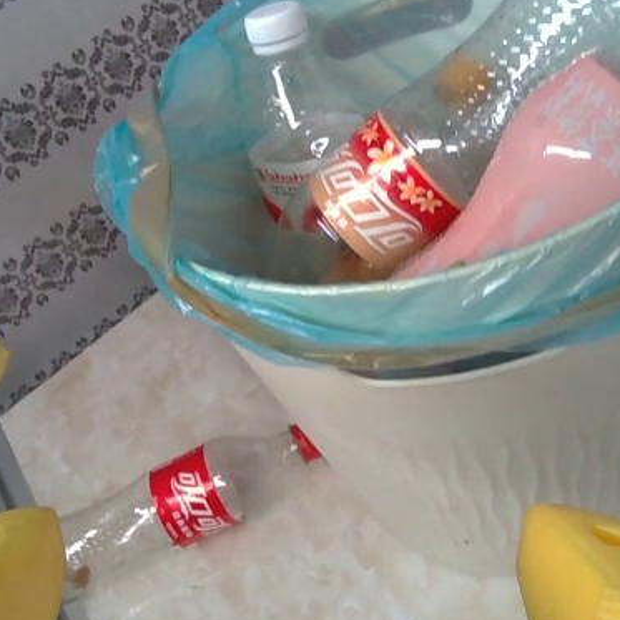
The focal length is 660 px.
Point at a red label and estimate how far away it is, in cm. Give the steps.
Location: (193, 512)
Opposite edges: (171, 461), (205, 535)
Apparent size = √((205 − 171)² + (535 − 461)²) = 81 px
Actual size ≈ 5.7 cm
Depth = focal length × actual size ÷ apparent size = 660 × 5.7 ÷ 81 = 46.4 cm
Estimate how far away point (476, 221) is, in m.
0.24
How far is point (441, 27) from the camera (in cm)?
38.4
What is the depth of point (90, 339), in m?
0.78
